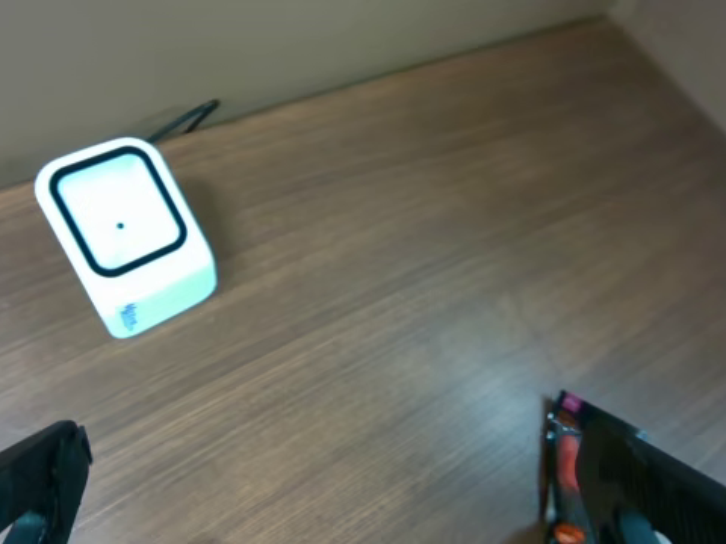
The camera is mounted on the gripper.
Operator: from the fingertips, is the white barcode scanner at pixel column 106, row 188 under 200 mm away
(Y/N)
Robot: N
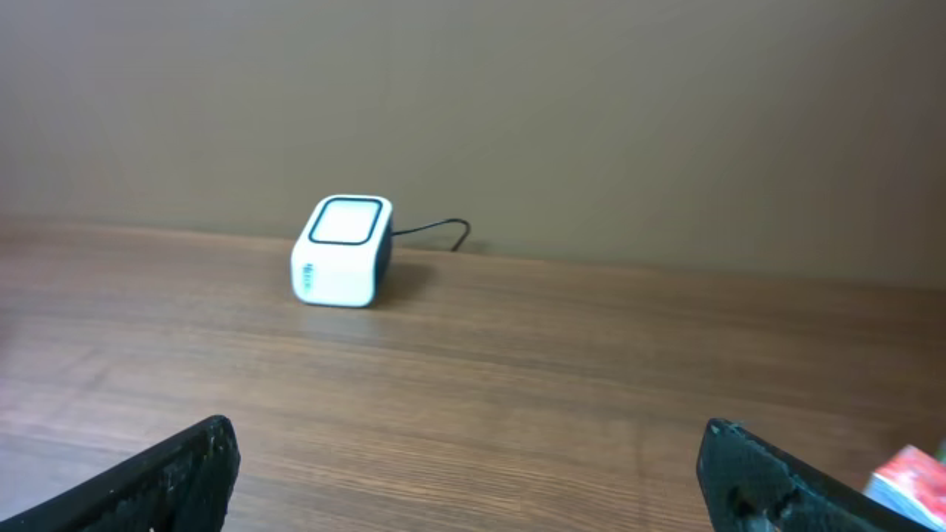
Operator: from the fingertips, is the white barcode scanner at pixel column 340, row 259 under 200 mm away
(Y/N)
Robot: N
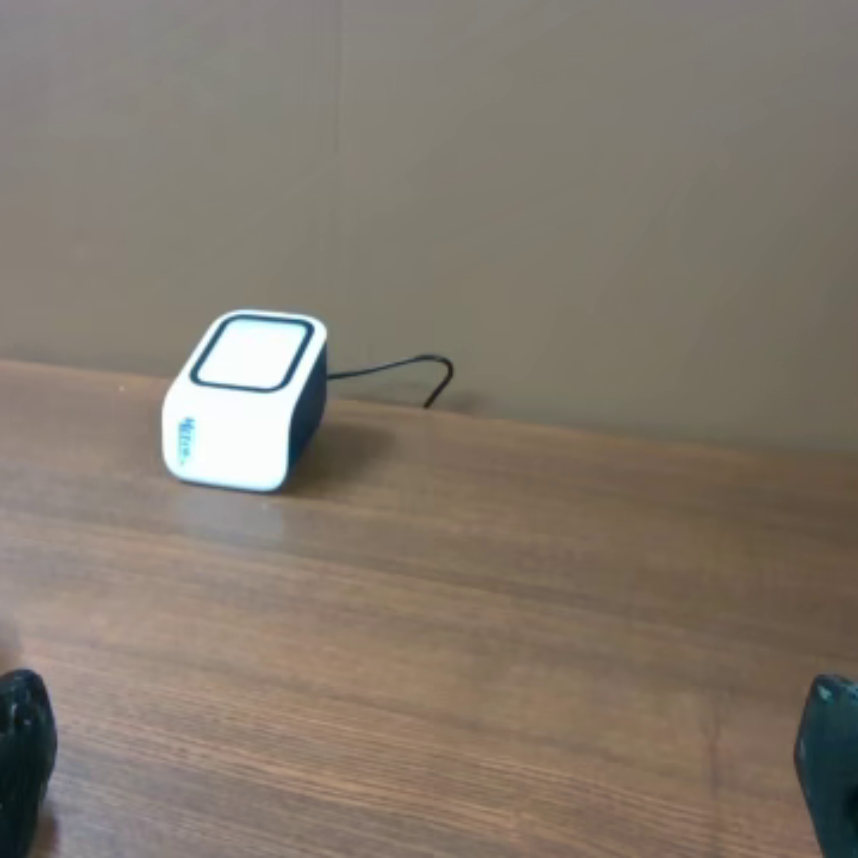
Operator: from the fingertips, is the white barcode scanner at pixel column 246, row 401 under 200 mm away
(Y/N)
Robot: N
